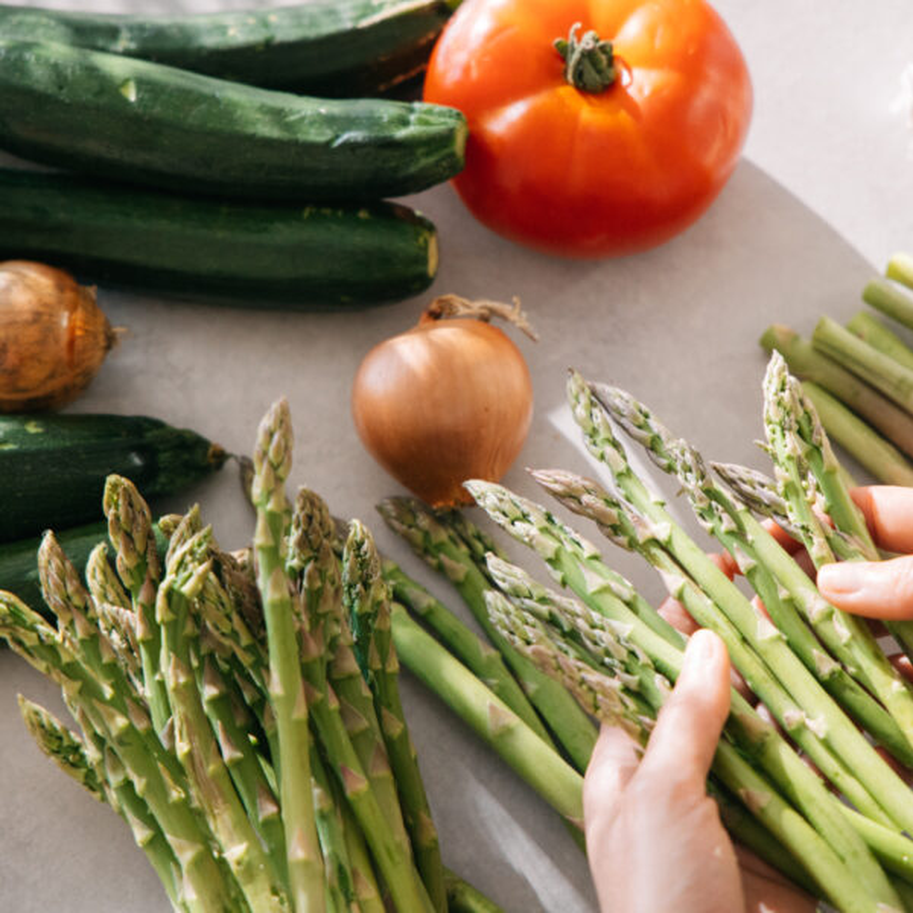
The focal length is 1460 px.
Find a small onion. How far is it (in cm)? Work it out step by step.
Location: (446, 400)
Edges: (411, 490), (484, 302)
Span in pixels = √((484 - 411)² + (490 - 302)²) = 202 px
Actual span ≈ 6.7 cm
Distance from the camera = focal length · actual span / span in pixels = 1460 · 6.7 / 202 = 48.4 cm
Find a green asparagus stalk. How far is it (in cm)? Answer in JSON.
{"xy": [753, 629], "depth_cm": 43.6}
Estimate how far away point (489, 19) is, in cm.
49.9
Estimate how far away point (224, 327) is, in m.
0.533
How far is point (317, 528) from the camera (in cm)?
43.4
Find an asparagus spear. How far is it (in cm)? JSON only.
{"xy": [825, 486], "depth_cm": 44.6}
